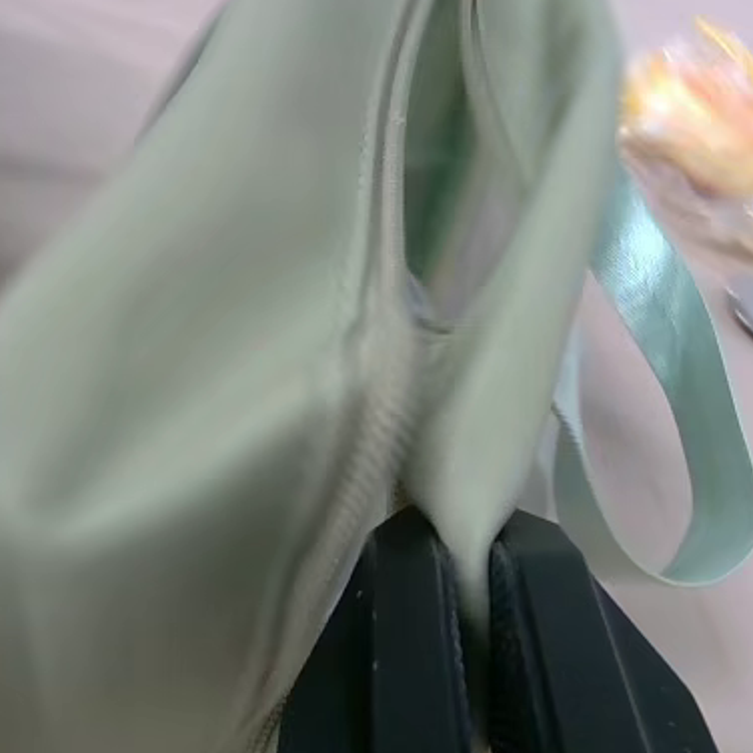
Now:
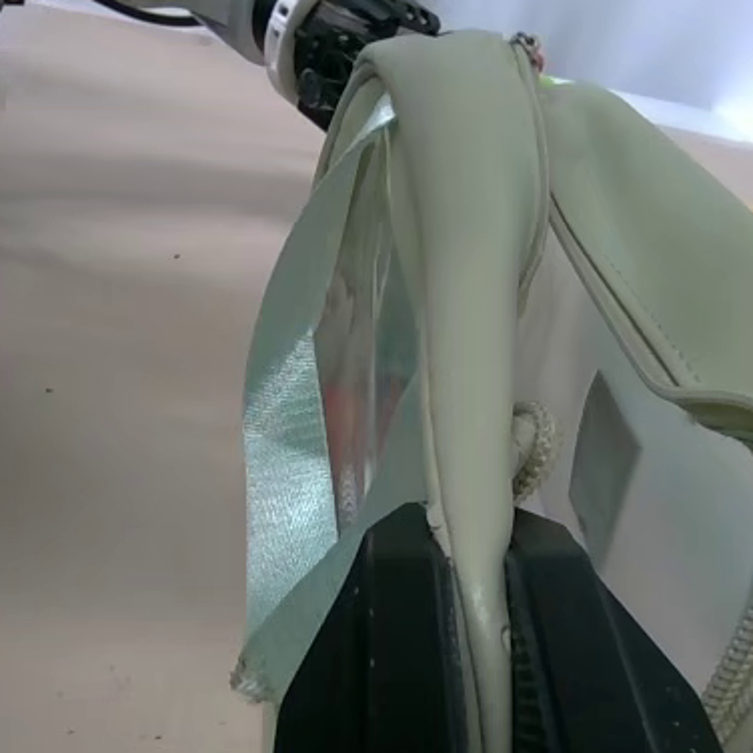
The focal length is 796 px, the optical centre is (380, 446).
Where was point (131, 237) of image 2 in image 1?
out of view
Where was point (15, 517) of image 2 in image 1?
out of view
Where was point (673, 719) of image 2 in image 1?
on the gripper
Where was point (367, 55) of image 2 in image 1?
out of view
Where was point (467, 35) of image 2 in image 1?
out of view
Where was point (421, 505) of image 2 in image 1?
on the gripper
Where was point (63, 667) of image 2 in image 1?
out of view
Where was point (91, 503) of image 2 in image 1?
out of view
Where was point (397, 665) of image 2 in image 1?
on the gripper
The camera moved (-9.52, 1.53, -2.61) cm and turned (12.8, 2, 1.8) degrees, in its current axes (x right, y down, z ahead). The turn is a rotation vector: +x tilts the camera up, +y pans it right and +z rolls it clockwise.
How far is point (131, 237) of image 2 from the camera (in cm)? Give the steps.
In image 1: out of view, so can't triangulate
Depth ~ 38.8 cm
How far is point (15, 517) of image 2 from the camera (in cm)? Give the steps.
In image 1: out of view, so can't triangulate
Depth ~ 24.4 cm
